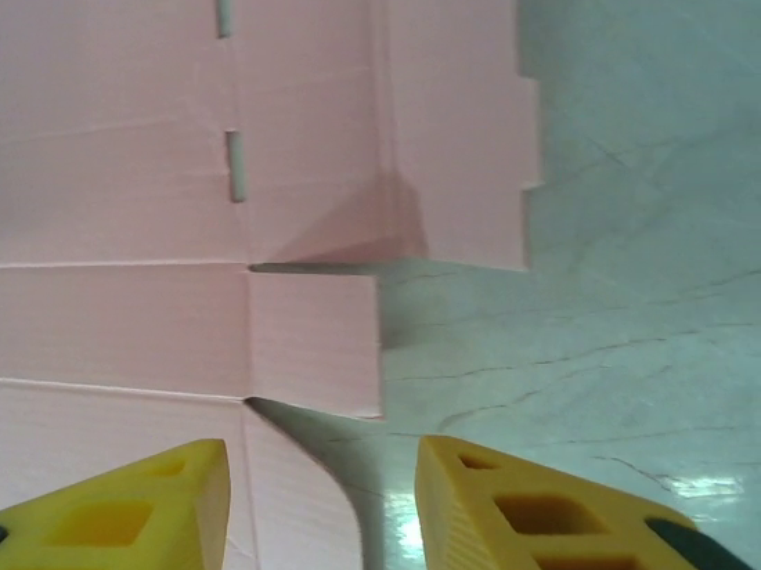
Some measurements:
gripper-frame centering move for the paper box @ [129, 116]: Left by 58 mm and up by 40 mm.
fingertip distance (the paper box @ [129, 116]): 122 mm.
